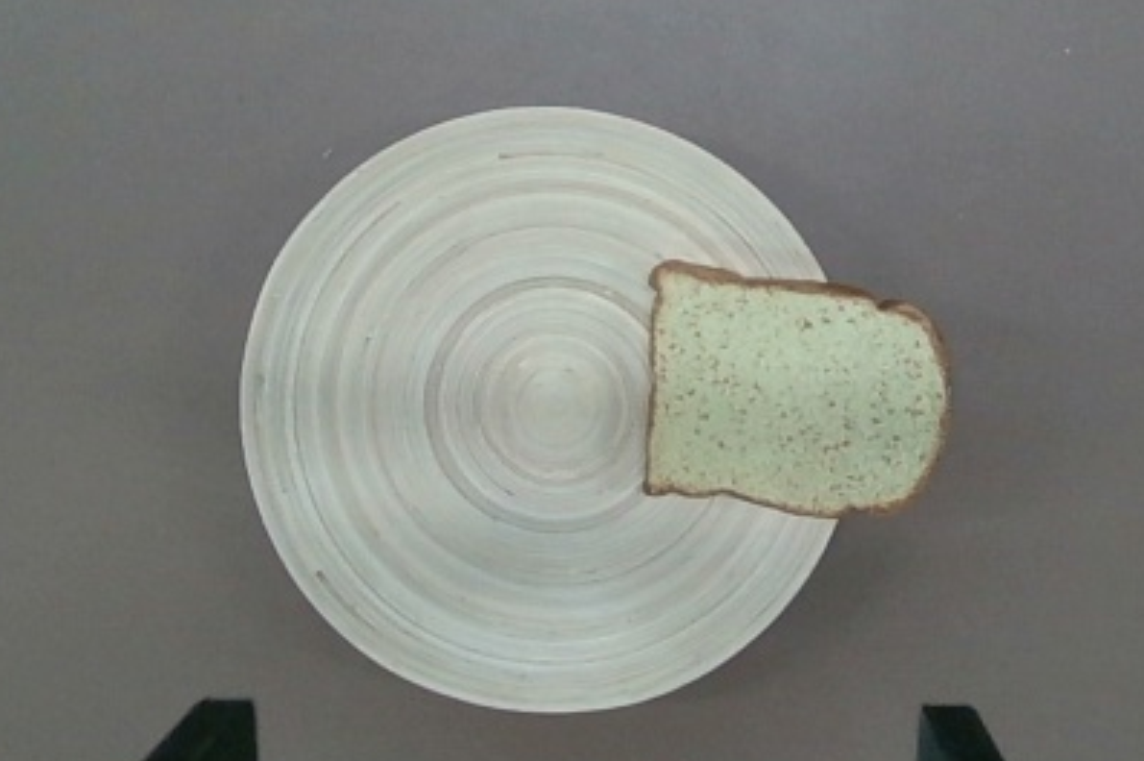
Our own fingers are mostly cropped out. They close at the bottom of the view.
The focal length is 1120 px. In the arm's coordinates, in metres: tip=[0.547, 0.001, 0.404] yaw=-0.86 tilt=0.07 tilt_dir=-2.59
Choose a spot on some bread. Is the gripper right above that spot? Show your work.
Bread: at (799, 399)
Going straight down, the gripper lands at: (652, 302)
Offset right in the picture ≈ 0.069 m
Offset up in the picture ≈ -0.041 m
Picture right, in the arm's axes = (cos(yaw), sin(yaw)) = (cos(-0.86), sin(-0.86)) = (0.652, -0.758)
Picture up, in the arm's axes = (-sin(yaw), cos(yaw)) = (0.758, 0.652)
Move = offset right · picture right + offset up · picture up = 0.069 · (0.652, -0.758) + (-0.041) · (0.758, 0.652) = (0.014, -0.079) m
New position = tip + move = (0.547, 0.001) + (0.014, -0.079) = (0.561, -0.078) m
Length of the move = √(0.014² + (-0.079)²) = 0.080 m
Lined up (within 0.02 m)? 0.080 ≥ 0.02, so no
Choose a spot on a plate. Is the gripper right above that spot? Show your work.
Plate: at (445, 350)
Going straight down, the gripper lands at: (652, 302)
Offset right in the picture ≈ -0.105 m
Offset up in the picture ≈ -0.023 m
Picture right, in the arm's axes = (cos(yaw), sin(yaw)) = (cos(-0.86), sin(-0.86)) = (0.652, -0.758)
Picture up, in the arm's axes = (-sin(yaw), cos(yaw)) = (0.758, 0.652)
Move = offset right · picture right + offset up · picture up = -0.105 · (0.652, -0.758) + (-0.023) · (0.758, 0.652) = (-0.086, 0.065) m
New position = tip + move = (0.547, 0.001) + (-0.086, 0.065) = (0.461, 0.066) m
Length of the move = √((-0.086)² + 0.065²) = 0.108 m
Lined up (within 0.02 m)? 0.108 ≥ 0.02, so no
